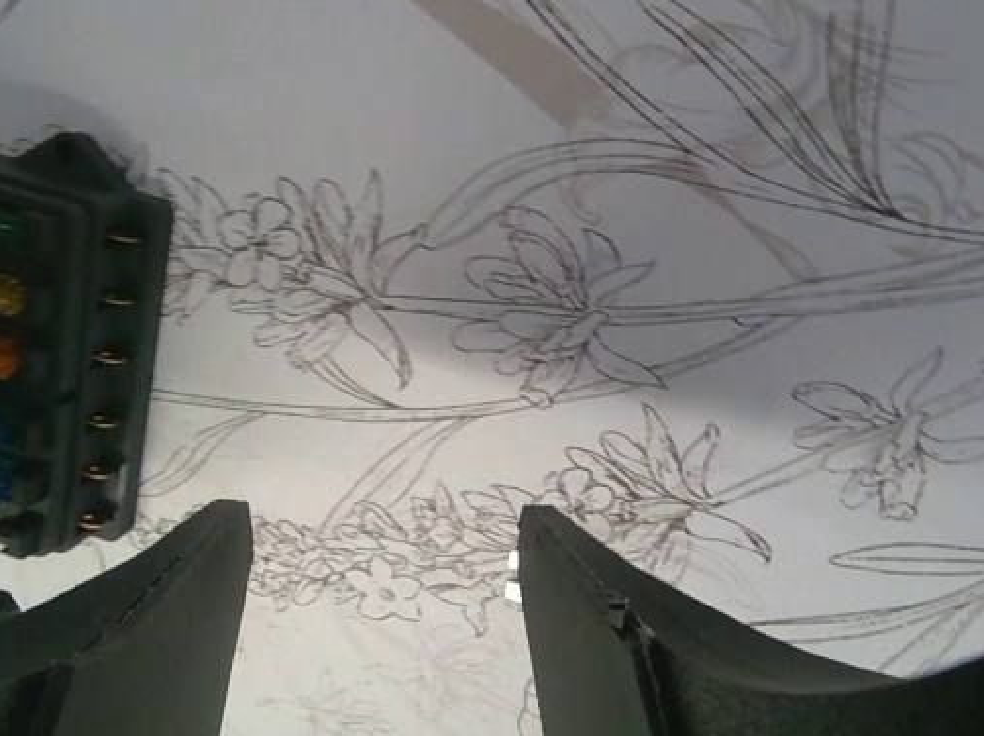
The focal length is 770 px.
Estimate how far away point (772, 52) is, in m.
0.152
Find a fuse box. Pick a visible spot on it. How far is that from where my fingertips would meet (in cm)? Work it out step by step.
Where the fingertips would meet: at (365, 522), depth ≈ 14.9 cm
Fuse box: at (46, 271), depth ≈ 16.7 cm
Ahead = object depth - fingertip depth = 16.7 - 14.9 = 1.8 cm
Right of the fingertips ≈ -7.0 cm
Down from the fingertips ≈ -5.2 cm
Total distance = √(ahead² + right² + down²) = √(1.8² + (-7.0)² + (-5.2)²) = 8.9 cm
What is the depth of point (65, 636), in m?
0.081
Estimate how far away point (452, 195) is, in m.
0.173
